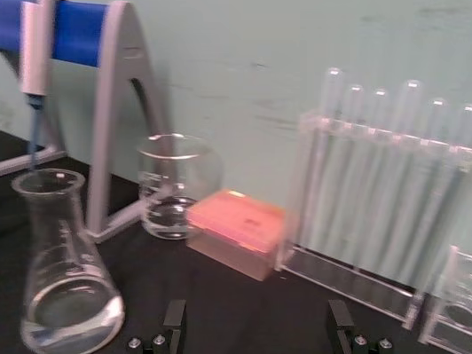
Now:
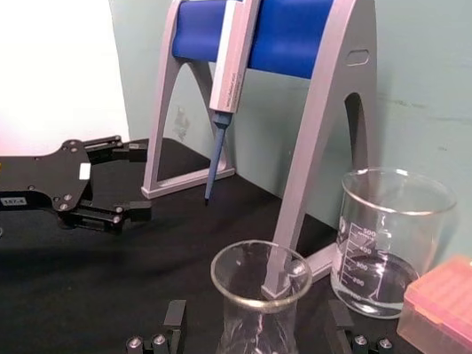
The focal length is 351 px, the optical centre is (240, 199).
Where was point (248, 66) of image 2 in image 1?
[52, 56]
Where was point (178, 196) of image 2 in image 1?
[7, 178]
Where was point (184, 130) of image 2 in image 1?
[10, 120]
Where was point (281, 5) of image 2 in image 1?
[73, 10]
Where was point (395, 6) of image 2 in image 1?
[163, 16]
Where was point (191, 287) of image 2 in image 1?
[23, 242]
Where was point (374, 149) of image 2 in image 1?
[163, 120]
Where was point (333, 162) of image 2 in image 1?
[142, 136]
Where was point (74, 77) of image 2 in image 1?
out of view
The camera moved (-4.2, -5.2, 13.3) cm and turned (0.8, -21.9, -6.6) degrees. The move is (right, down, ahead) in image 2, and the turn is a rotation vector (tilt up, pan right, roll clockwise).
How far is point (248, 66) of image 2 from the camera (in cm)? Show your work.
In image 1: (52, 56)
Lens distortion: small
With the camera's turn undone = (52, 56) rotated by (-0.8, 21.9, 6.6) degrees = (216, 65)
Shift in x = 216 - 248 = -32 px
Pixels from centre = 216 - 240 = -24 px
Depth = (focal length · move right - pixels from centre · move ahead) / shift = (351 · (-4.2) - (-24) · 13.3) / (-32) = (-1474.2 - (-319.2)) / (-32) = -1155 / (-32) = 36.1 cm
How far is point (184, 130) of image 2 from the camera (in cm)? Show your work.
In image 1: (10, 120)
Lens distortion: small
With the camera's turn undone = (10, 120) rotated by (-0.8, 21.9, 6.6) degrees = (178, 121)
Shift in y = 121 - 130 = -9 px, too small to triangulate
Depth ≈ 75.2 cm
